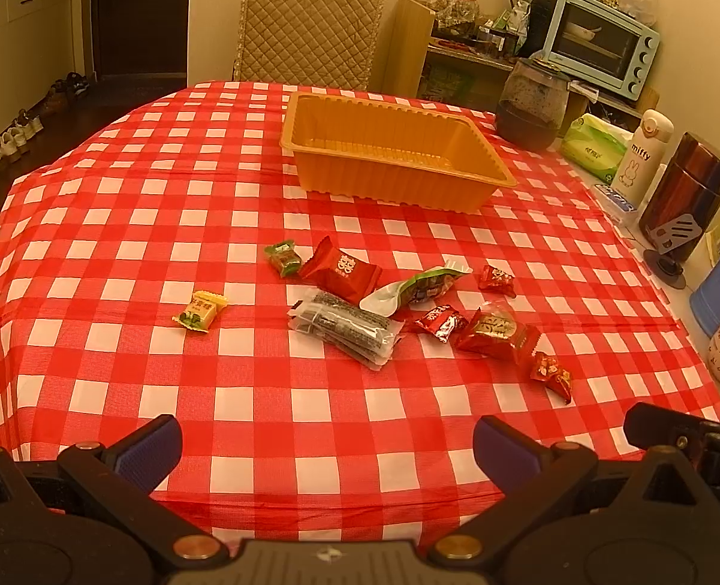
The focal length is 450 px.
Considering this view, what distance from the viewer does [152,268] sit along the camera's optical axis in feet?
1.249

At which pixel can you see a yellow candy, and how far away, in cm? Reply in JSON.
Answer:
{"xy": [201, 310], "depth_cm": 34.3}

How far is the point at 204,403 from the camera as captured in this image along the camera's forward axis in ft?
0.971

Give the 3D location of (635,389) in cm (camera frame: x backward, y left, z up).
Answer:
(-38.5, -28.2, -9.4)

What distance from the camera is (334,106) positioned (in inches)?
23.77

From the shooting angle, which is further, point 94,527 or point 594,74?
point 594,74

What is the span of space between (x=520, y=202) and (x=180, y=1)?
295.7 centimetres

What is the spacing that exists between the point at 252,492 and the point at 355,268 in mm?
211

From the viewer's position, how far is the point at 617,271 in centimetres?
53.6

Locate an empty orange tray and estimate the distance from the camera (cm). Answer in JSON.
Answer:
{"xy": [400, 171], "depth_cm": 48.0}

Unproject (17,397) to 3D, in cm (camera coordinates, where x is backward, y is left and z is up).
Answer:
(-26.1, 26.1, -7.8)

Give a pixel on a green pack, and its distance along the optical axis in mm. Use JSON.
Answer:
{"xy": [427, 285], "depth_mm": 395}

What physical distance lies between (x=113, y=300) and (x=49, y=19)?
9.566 feet

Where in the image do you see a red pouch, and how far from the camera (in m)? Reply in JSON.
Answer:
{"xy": [340, 270], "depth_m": 0.388}

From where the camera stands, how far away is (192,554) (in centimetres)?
5.5

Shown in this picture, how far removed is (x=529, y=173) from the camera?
0.687 m

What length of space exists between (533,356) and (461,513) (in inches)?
6.81

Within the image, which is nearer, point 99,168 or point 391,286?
point 391,286

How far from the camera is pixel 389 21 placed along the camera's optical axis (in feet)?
4.528

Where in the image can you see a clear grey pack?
(346, 327)

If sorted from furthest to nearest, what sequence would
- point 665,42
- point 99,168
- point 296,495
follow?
point 665,42 > point 99,168 > point 296,495

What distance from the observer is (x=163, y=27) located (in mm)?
2517
